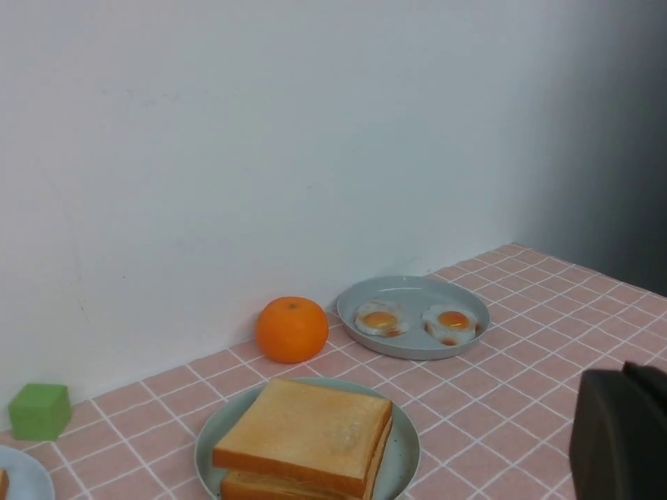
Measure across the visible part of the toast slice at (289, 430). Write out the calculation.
True size ≈ 11.8 cm
Edge pixels: (239, 419), (375, 449)
Apparent size = √((375 − 239)² + (449 − 419)²) = 139 px
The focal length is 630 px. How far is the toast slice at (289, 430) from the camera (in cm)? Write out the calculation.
Distance from the camera = focal length × true size ÷ apparent size = 630 × 11.8 ÷ 139 = 53.5 cm
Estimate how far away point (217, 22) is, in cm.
57.2
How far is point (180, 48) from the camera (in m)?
0.558
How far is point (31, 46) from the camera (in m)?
0.480
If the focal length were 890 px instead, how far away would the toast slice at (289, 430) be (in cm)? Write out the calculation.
Distance from the camera = focal length × true size ÷ apparent size = 890 × 11.8 ÷ 139 = 75.6 cm
